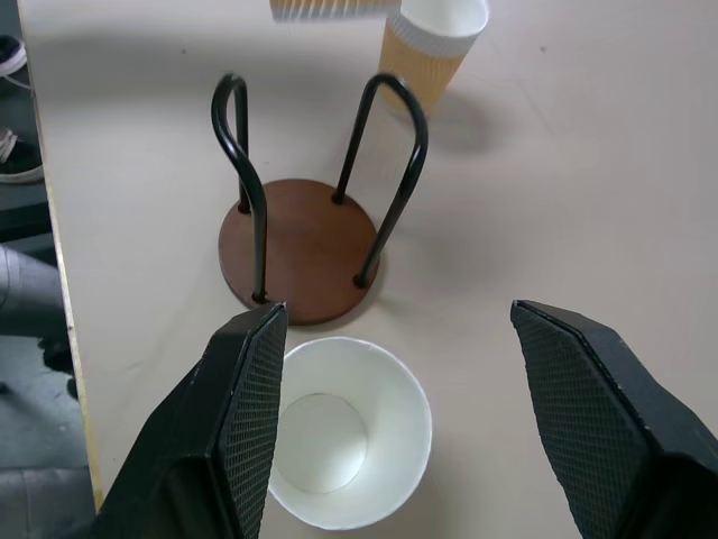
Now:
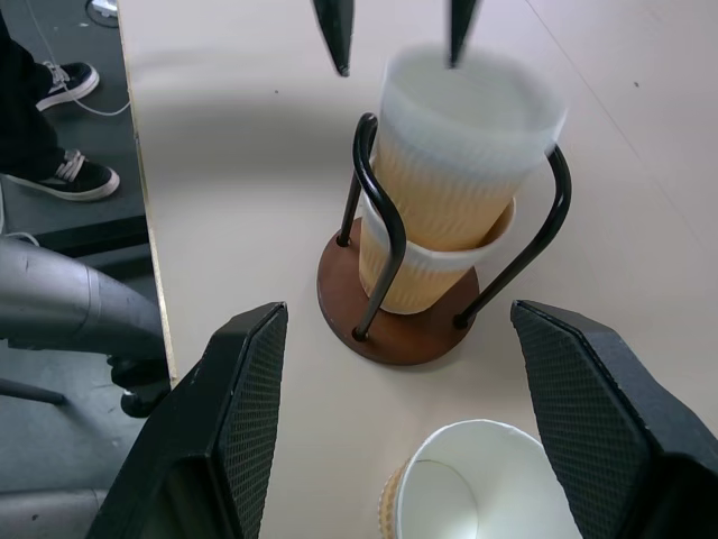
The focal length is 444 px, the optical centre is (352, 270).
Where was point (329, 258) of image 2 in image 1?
[230, 225]
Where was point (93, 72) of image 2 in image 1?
[22, 47]
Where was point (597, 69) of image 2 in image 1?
[510, 40]
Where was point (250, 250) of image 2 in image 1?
[152, 219]
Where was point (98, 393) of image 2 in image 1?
[42, 380]
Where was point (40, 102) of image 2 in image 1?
out of view
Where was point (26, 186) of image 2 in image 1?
out of view
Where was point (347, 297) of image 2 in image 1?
[247, 261]
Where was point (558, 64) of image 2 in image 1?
hidden
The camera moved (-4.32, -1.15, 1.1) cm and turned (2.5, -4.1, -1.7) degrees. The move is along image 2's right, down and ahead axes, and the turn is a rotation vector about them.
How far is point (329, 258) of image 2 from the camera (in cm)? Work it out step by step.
Same point in image 1: (230, 225)
Lens distortion: small
With the camera's turn undone = (230, 225) rotated by (-2.5, 4.1, 1.7) degrees = (265, 242)
Parallax in x = 265 - 329 = -64 px
Pixels from centre = 265 - 352 = -87 px
Depth = (focal length × move right - pixels from centre × move ahead) / parallax = (444 × (-4.32) - (-87) × 1.1) / (-64) = (-1918.08 - (-95.7)) / (-64) = -1822.38 / (-64) = 28.5 cm
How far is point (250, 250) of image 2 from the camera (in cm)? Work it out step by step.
Same point in image 1: (152, 219)
Lens distortion: small
With the camera's turn undone = (152, 219) rotated by (-2.5, 4.1, 1.7) degrees = (191, 234)
Parallax in x = 191 - 250 = -59 px
Pixels from centre = 191 - 352 = -161 px
Depth = (focal length × move right - pixels from centre × move ahead) / parallax = (444 × (-4.32) - (-161) × 1.1) / (-59) = (-1918.08 - (-177.1)) / (-59) = -1740.98 / (-59) = 29.5 cm
